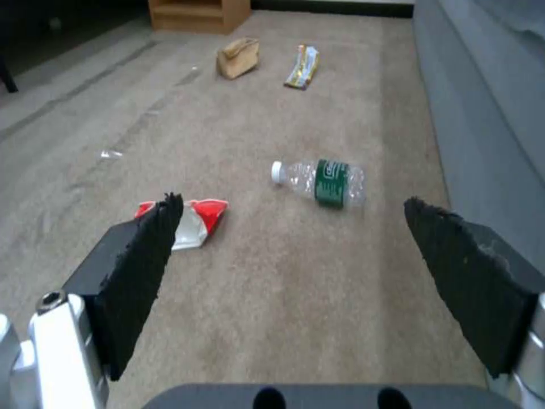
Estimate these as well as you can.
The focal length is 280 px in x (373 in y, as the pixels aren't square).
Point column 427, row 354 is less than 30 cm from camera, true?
Nope
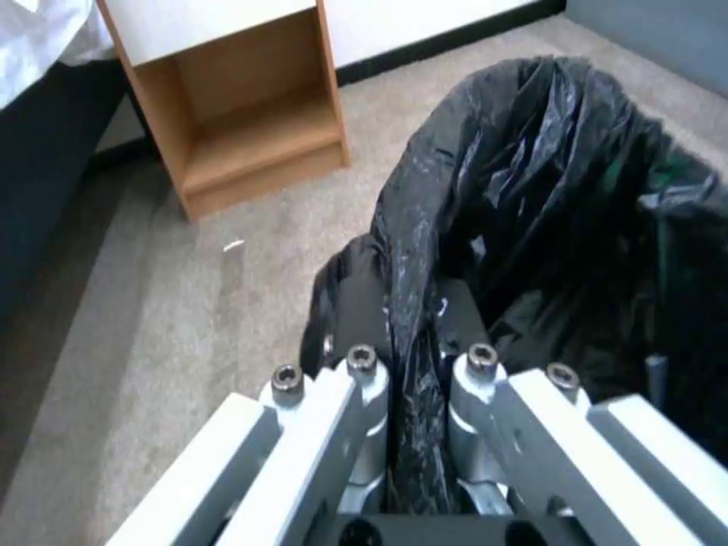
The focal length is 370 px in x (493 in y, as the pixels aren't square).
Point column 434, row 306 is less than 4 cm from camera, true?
Nope
